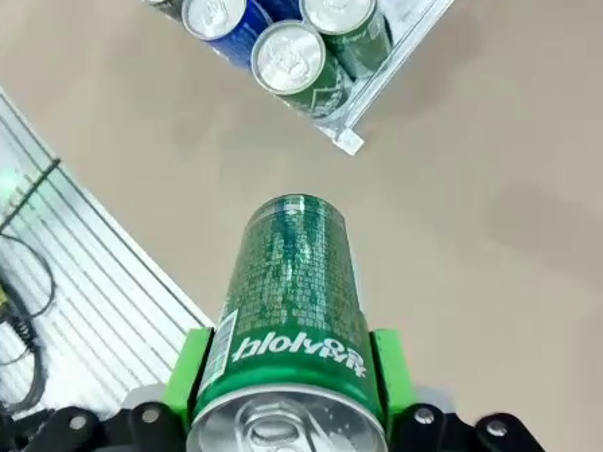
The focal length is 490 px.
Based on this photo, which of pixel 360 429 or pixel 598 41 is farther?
pixel 598 41

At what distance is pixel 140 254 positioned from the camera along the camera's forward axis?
671 mm

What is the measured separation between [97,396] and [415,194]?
596mm

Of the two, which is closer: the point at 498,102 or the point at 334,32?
the point at 334,32

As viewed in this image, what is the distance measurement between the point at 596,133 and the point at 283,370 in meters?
0.41

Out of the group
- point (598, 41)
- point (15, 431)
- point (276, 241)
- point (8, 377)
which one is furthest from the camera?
point (8, 377)

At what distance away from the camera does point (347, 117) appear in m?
0.44

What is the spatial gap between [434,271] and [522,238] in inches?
3.45

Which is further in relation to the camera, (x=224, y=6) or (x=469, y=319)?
(x=469, y=319)

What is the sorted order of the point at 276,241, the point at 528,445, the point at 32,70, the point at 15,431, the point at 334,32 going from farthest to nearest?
1. the point at 15,431
2. the point at 32,70
3. the point at 334,32
4. the point at 276,241
5. the point at 528,445

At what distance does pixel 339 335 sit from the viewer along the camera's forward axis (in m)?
0.12

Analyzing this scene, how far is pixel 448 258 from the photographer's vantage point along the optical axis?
1.408 feet

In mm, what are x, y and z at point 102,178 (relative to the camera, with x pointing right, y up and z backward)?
(-227, 55, -525)

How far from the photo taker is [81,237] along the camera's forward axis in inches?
27.41

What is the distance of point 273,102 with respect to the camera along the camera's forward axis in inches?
18.40

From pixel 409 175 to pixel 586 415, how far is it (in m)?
0.30

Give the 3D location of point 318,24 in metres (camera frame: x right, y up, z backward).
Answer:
(0.012, 0.136, -0.309)

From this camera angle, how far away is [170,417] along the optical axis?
0.10 meters

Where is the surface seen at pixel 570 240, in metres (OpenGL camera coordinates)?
(0.245, -0.013, -0.397)

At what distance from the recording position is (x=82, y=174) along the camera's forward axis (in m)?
0.53

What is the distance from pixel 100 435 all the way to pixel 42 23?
631mm

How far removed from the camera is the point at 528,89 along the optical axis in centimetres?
40.1

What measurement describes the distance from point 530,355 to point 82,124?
0.55 meters
